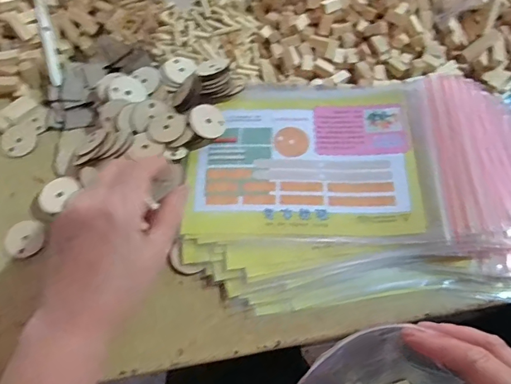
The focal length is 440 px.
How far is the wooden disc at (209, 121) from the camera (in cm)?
41.0
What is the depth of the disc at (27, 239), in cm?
38.2
